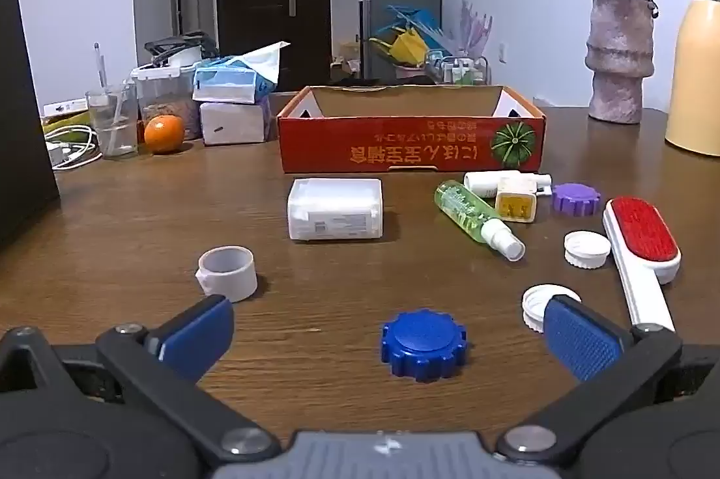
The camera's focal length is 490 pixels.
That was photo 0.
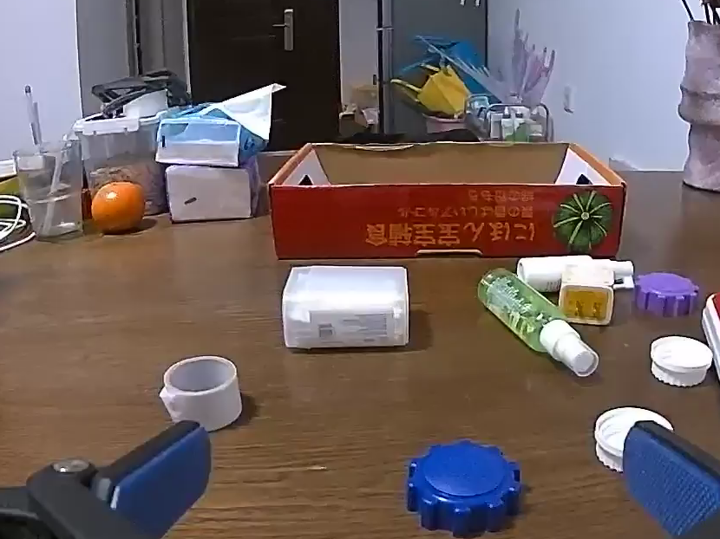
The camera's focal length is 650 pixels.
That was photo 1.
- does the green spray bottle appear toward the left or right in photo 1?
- right
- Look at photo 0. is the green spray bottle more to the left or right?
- right
